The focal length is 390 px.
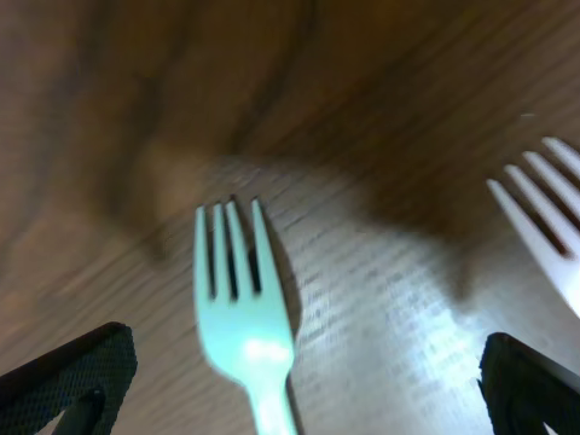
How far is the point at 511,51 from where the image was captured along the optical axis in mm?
82

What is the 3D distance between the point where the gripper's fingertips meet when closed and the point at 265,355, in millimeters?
15

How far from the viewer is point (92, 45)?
3.75 inches

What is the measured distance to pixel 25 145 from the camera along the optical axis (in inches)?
4.23

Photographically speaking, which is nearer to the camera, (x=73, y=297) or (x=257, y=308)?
(x=257, y=308)

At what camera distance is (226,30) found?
0.293 feet

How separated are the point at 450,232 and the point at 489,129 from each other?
2.6 cm

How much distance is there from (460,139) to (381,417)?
0.289 feet

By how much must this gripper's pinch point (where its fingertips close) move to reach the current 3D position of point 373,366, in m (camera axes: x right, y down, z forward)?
(0.022, 0.010, 0.021)

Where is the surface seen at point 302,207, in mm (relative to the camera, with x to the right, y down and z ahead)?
(3, -3, 102)

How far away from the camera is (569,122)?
3.33 inches

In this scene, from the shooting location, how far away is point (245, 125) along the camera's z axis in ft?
0.316

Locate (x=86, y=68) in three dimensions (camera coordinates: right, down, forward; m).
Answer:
(-0.050, -0.037, 0.098)

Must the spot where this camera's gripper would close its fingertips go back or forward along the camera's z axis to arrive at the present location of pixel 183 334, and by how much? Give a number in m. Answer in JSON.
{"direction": "forward", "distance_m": 0.027}

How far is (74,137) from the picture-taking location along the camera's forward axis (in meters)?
0.105

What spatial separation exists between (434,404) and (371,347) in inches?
1.10

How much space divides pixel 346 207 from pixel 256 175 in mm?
24

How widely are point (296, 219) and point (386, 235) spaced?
2.4 cm

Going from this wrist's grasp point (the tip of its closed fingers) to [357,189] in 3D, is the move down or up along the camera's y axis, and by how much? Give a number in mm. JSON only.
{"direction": "up", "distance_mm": 41}

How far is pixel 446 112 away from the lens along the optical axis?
88 mm

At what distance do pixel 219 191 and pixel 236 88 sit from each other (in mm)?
26

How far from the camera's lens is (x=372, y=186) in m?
0.097

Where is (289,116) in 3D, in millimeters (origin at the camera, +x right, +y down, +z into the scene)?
(0, -24, 94)

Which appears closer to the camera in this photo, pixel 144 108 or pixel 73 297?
pixel 144 108

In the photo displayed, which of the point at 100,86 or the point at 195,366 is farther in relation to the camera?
the point at 195,366
